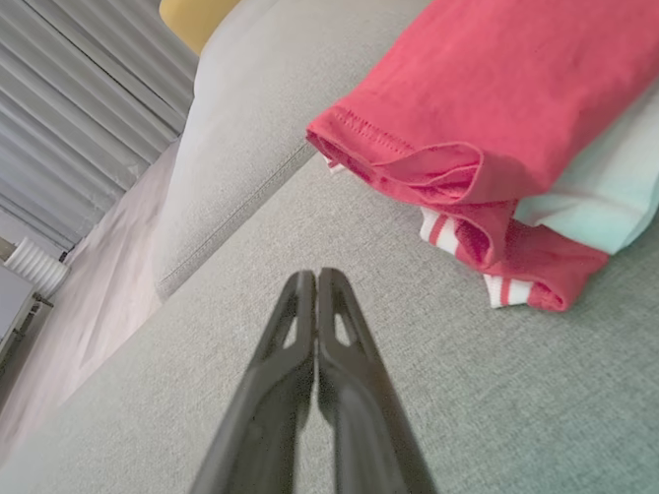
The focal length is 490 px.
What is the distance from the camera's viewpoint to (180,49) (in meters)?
3.387

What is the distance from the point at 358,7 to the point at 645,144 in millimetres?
651

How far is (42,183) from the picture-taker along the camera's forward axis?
3630 mm

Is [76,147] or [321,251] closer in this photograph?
[321,251]

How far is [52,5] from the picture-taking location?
3.107 meters

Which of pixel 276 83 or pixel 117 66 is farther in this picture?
pixel 117 66

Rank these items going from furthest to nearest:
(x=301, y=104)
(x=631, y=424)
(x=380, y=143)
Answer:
(x=301, y=104) > (x=380, y=143) > (x=631, y=424)

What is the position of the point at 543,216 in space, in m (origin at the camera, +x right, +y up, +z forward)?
(0.071, 0.010, 0.163)

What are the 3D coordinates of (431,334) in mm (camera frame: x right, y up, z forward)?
(40, -34, 191)

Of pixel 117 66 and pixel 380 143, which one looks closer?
pixel 380 143

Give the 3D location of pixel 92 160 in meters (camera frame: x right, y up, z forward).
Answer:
(-1.814, 0.660, 3.626)

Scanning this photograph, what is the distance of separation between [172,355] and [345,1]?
26.82 inches

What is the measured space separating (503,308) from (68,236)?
4282 millimetres

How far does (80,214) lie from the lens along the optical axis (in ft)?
12.444

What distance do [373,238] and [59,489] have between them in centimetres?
29.1

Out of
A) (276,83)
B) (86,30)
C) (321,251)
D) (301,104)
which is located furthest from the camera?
(86,30)

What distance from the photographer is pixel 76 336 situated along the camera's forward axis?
2.132 meters

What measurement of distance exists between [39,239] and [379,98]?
4282 mm

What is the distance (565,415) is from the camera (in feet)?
0.470

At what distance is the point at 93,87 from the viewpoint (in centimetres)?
339.0

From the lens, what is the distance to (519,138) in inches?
6.27

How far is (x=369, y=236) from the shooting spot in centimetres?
25.8

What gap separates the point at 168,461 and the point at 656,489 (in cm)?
22.3
